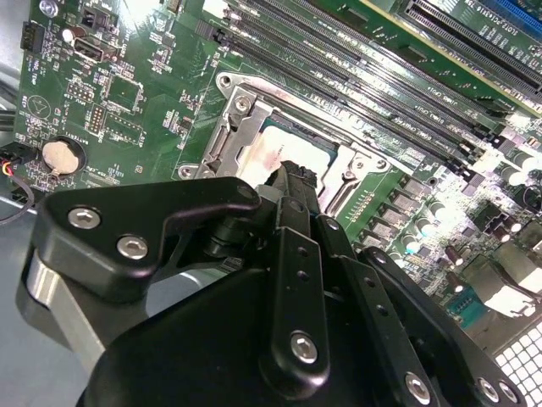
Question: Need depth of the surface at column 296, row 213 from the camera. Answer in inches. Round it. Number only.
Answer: 5

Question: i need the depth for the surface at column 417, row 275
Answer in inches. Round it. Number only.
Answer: 9

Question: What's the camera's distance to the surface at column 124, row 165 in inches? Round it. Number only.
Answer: 8

